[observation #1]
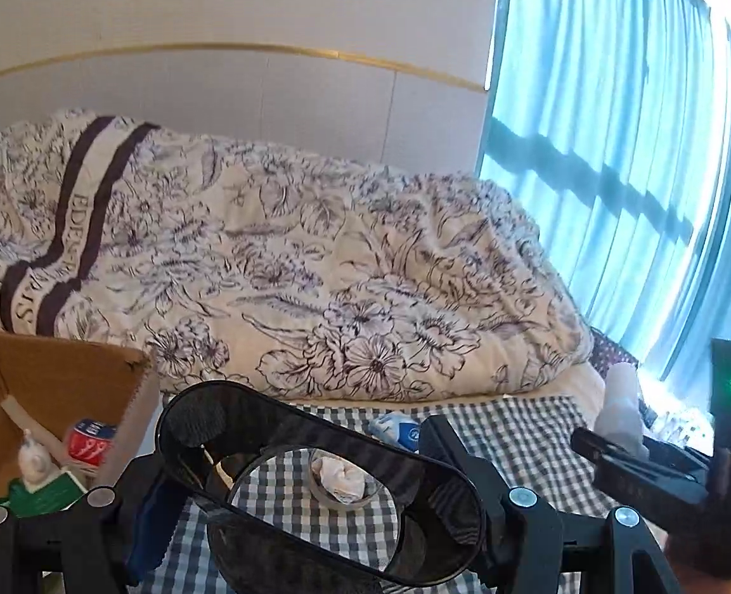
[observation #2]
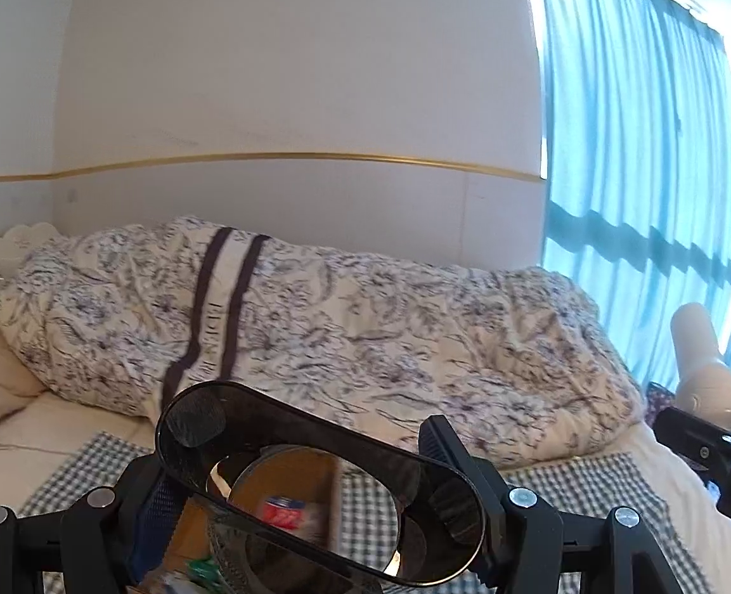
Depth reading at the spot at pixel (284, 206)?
Approx. 134.3cm.
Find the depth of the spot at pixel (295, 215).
Approx. 135.0cm.
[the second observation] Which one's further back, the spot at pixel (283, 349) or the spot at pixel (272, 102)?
The spot at pixel (272, 102).
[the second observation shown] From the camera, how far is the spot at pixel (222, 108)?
Approx. 126.7cm.
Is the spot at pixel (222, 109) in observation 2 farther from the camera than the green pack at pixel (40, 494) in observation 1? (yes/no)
Yes.
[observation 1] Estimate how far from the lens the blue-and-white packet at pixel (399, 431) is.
Approx. 45.3cm.
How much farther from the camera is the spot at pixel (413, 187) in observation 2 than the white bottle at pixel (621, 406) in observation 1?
109.8cm.
